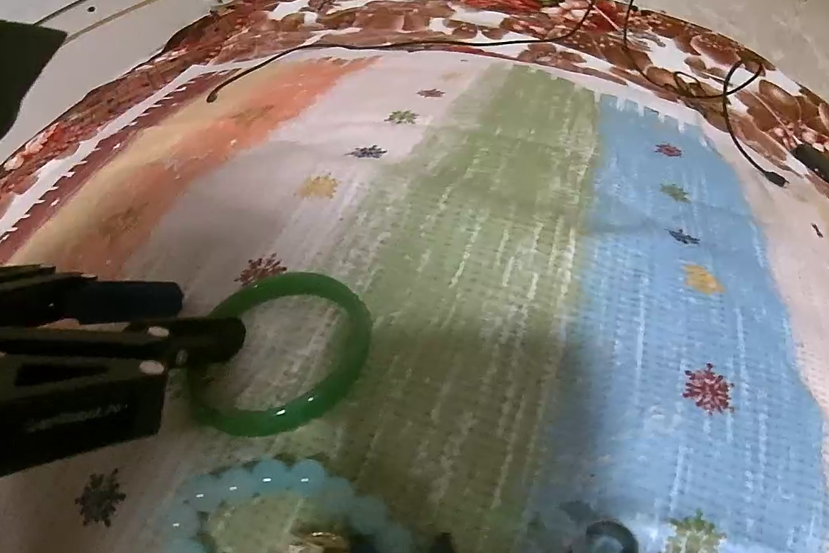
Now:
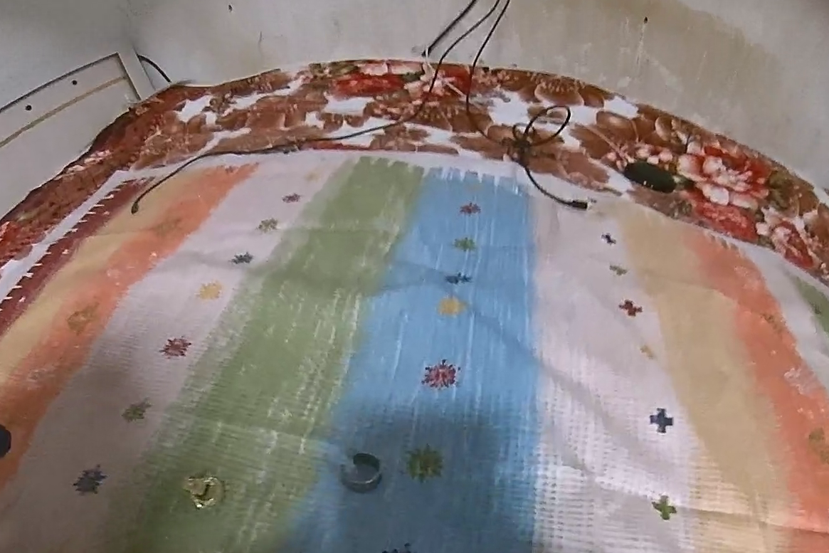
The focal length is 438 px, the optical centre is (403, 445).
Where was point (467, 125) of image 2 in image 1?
[623, 61]
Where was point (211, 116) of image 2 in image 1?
[311, 15]
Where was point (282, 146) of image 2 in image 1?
[405, 44]
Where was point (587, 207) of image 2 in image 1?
[784, 184]
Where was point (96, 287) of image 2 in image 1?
[146, 183]
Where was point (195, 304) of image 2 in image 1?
[294, 205]
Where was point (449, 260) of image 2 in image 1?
[662, 208]
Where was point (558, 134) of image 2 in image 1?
[724, 93]
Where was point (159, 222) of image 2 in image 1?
[241, 110]
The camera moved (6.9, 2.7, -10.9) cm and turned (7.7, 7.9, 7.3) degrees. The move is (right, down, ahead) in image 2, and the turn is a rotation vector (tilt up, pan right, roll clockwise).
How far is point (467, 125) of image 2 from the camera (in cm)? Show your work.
In image 1: (623, 61)
Lens distortion: too large to triangulate
Depth: about 53.8 cm
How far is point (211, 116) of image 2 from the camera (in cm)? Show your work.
In image 1: (311, 15)
Lens distortion: too large to triangulate
Depth: about 58.5 cm
